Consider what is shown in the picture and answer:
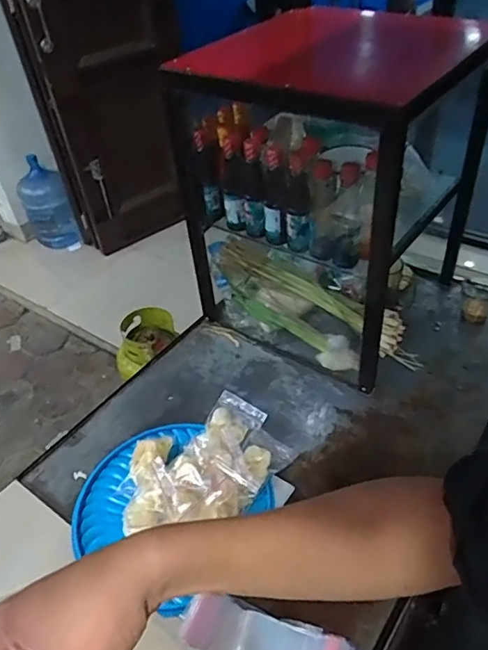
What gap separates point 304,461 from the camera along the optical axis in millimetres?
826

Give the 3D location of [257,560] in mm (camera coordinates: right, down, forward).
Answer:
(8, 143, 314)

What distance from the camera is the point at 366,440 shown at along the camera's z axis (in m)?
0.843

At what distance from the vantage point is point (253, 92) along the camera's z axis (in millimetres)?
713

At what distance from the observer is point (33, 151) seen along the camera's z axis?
100.76 inches

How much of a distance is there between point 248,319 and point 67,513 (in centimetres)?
47.3

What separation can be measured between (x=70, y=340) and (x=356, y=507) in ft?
7.438

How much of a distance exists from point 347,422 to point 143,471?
0.348m

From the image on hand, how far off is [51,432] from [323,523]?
6.139 feet

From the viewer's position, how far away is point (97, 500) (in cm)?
80.0

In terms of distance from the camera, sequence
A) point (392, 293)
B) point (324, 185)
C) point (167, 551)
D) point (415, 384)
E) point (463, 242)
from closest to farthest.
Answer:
point (167, 551) < point (324, 185) < point (415, 384) < point (392, 293) < point (463, 242)

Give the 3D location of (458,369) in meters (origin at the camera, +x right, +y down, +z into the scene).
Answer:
(0.395, 0.082, 0.951)

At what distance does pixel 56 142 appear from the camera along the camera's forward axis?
96.48 inches

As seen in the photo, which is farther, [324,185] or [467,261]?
[467,261]

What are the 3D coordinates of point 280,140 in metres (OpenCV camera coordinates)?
(0.072, -0.358, 1.012)

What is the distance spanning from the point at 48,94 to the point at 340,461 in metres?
2.120

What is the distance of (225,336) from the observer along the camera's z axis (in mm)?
1058

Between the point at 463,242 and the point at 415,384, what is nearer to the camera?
the point at 415,384

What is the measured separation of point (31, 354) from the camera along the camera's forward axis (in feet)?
7.741

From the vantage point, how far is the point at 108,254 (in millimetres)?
2831

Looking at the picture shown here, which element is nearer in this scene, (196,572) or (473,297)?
(196,572)

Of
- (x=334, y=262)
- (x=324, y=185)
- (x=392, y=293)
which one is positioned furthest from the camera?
(x=392, y=293)

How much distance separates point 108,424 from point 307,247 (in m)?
0.459
